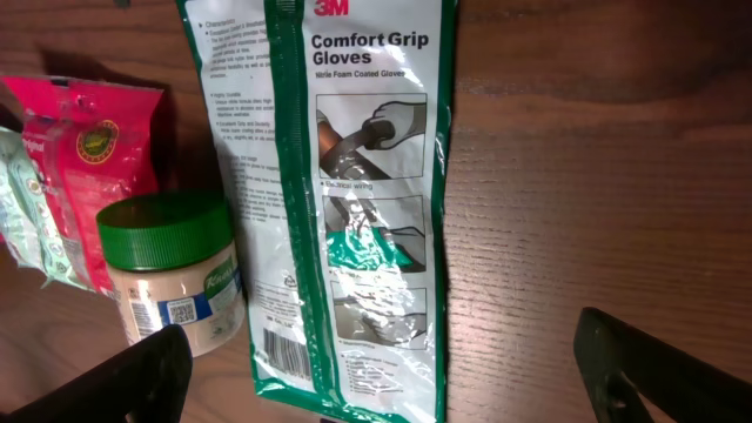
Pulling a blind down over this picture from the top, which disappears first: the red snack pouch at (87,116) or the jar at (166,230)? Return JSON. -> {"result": "the red snack pouch"}
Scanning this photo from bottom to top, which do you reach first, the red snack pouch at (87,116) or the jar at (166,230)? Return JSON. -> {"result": "the jar"}
